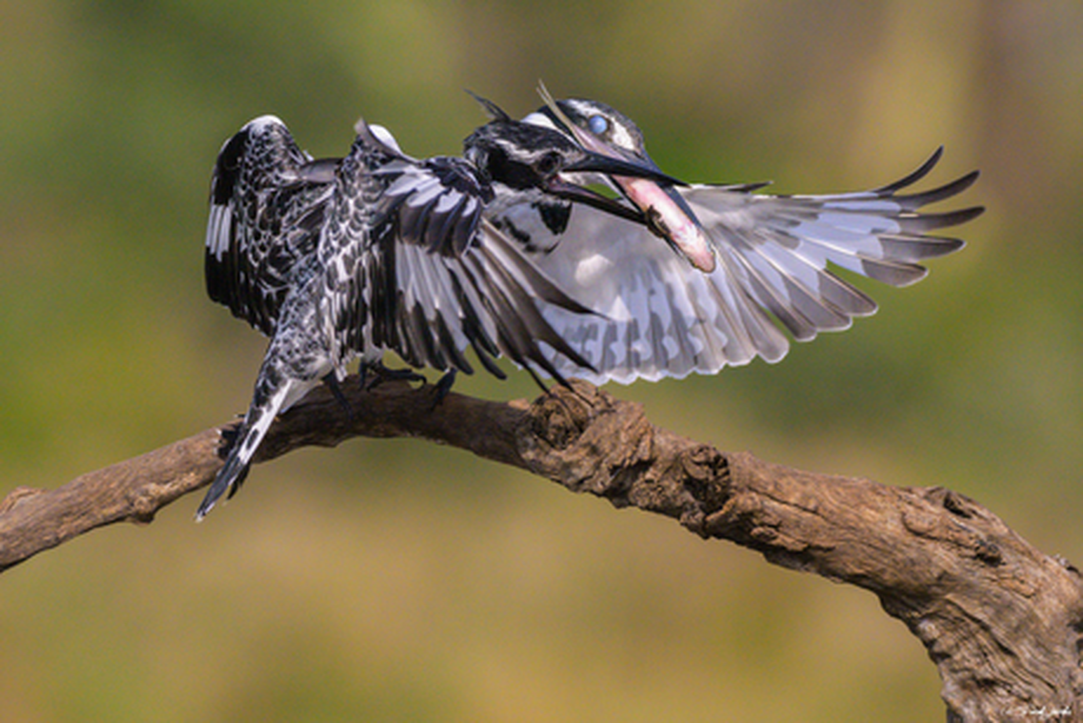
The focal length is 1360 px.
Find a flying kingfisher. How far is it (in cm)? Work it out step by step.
Pixel: (714, 257)
Opposite edges: (535, 262), (959, 248)
Size in the image = sqrt((959 - 535)^2 + (262 - 248)^2) = 424 px
True size ≈ 19.0 cm
Depth = focal length * true size / size in the image = 1360 * 19.0 / 424 = 60.9 cm
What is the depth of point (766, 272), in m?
0.61
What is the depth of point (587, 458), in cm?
50.7
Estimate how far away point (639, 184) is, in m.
0.55
